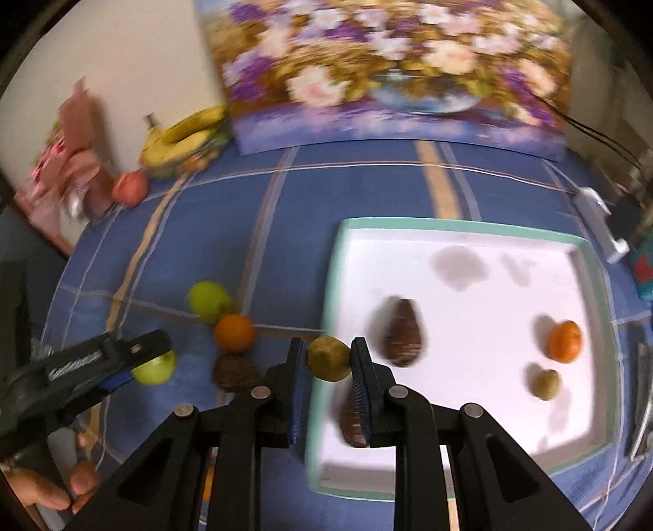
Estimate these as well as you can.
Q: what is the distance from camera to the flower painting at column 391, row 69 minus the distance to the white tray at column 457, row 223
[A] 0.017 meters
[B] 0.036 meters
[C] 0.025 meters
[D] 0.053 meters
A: B
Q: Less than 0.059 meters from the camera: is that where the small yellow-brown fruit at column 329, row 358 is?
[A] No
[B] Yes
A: A
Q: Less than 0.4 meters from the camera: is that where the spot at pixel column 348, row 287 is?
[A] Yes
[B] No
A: A
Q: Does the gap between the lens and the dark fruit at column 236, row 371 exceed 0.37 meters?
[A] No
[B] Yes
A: A
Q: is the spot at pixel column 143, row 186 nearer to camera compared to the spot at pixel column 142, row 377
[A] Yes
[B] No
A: B
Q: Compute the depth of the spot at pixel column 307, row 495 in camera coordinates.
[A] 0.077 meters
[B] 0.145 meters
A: B
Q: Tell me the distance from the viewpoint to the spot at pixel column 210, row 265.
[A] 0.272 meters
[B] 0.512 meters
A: A
